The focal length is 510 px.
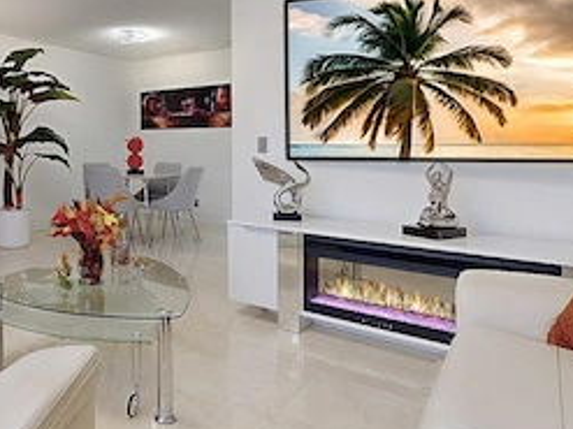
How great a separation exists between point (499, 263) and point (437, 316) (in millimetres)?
395

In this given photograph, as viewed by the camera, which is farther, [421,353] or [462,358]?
[421,353]

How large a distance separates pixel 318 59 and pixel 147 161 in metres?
4.53

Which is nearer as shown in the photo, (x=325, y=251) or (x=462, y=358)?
(x=462, y=358)

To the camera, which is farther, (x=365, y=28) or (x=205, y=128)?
(x=205, y=128)

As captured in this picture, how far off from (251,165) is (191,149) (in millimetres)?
3514

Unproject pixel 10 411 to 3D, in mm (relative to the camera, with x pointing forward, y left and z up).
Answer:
(808, 463, -340)

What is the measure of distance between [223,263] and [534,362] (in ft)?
10.1

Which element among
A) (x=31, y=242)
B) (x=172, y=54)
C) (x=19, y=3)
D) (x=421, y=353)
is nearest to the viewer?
(x=421, y=353)

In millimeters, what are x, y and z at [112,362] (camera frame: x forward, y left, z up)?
(2493, 868, -738)

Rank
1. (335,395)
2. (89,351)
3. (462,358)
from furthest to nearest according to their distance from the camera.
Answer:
1. (335,395)
2. (462,358)
3. (89,351)

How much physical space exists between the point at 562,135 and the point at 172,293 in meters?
1.98

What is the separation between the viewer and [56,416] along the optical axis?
875 mm

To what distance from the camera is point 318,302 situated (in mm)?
3168

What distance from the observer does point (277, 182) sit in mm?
3190

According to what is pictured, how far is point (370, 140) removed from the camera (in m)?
3.16

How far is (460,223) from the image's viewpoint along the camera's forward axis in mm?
3295

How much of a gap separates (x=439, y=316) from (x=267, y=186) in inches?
47.7

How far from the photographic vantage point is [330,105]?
319 cm

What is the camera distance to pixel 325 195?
346 cm

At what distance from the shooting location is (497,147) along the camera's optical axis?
3.04 meters

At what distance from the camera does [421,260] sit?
294cm

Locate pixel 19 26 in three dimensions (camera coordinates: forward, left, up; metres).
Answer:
(4.59, 2.76, 1.97)
